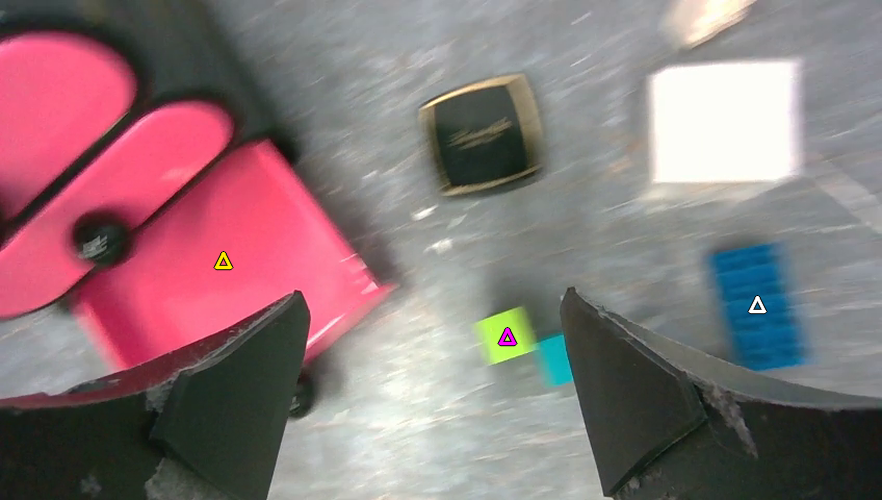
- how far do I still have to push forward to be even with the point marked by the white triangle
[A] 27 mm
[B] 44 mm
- B
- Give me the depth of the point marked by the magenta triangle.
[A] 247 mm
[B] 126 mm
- A
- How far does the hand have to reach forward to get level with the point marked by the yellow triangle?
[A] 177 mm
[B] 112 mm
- B
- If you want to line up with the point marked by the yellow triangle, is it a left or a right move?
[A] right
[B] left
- B
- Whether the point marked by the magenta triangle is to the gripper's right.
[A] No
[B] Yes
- B
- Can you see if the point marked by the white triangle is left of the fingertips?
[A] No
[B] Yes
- A
